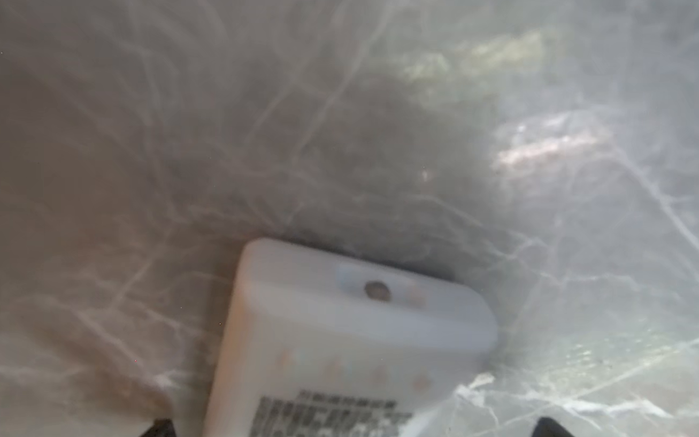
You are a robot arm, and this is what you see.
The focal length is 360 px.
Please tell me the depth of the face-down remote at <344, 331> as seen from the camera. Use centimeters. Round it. 6 centimeters.
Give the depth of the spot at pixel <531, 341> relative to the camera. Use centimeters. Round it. 9 centimeters.
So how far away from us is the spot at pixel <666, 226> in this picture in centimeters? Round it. 8 centimeters.
